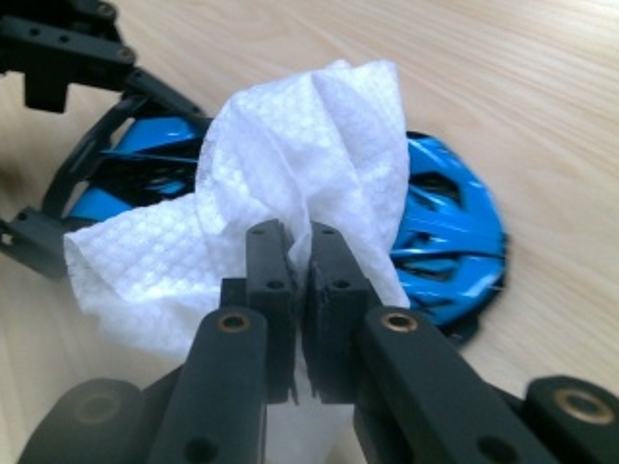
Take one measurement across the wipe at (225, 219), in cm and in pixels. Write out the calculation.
Actual size ≈ 9.2 cm
Edge pixels: (68, 259), (407, 174)
Size in pixels = √((407 − 68)² + (259 − 174)²) = 349 px
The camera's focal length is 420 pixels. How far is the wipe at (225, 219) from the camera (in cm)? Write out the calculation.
Depth = focal length × actual size / size in pixels = 420 × 9.2 / 349 = 11.1 cm
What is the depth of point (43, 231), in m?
0.135
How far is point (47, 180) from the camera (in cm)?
20.9
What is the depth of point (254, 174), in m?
0.107
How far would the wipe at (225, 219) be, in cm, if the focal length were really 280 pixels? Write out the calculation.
Depth = focal length × actual size / size in pixels = 280 × 9.2 / 349 = 7.4 cm
